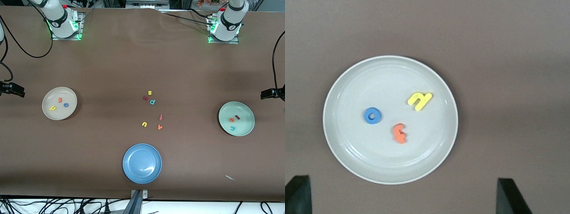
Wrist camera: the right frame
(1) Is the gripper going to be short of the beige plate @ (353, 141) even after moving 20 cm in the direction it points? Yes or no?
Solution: Yes.
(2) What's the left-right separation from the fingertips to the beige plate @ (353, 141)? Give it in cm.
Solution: left by 10.1
